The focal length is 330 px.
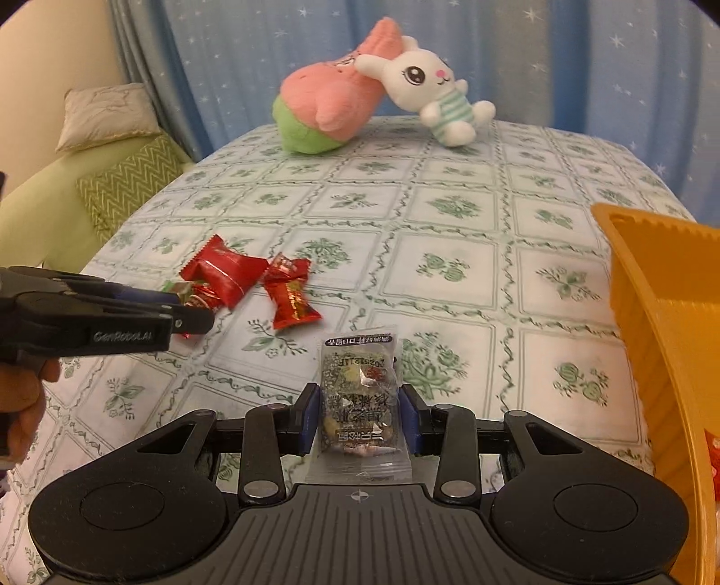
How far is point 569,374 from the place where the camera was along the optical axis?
0.17 metres

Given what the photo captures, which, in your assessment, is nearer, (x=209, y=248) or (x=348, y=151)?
(x=209, y=248)

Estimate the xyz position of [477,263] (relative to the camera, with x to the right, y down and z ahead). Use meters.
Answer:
(0.092, -0.037, 0.248)

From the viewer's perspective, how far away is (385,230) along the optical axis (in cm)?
29.2

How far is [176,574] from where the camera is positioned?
0.107 ft

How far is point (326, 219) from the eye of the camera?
1.035 feet

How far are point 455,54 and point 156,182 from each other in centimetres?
103.2

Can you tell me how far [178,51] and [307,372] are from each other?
53.82 inches

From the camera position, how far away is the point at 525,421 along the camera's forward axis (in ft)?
0.26

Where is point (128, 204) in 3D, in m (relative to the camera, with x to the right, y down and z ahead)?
(-0.790, -0.367, 0.923)

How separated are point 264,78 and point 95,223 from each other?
2.553 ft

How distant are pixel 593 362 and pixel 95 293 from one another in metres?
0.33

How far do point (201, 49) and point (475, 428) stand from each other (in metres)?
1.35

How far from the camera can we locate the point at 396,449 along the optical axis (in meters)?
0.12

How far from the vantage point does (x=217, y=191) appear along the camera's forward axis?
0.41 metres

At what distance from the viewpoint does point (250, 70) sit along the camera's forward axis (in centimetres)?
80.3

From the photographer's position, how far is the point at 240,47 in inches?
29.45

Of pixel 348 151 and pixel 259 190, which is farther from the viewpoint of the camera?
pixel 348 151

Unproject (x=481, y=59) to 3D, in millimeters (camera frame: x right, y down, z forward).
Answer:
(258, -529, 526)

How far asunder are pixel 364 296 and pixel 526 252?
5.45 inches

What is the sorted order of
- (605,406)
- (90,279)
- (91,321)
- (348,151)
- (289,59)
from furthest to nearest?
1. (289,59)
2. (348,151)
3. (90,279)
4. (605,406)
5. (91,321)

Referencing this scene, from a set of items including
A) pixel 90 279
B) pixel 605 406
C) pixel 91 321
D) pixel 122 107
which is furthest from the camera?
pixel 122 107

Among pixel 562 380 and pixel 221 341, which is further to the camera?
pixel 221 341
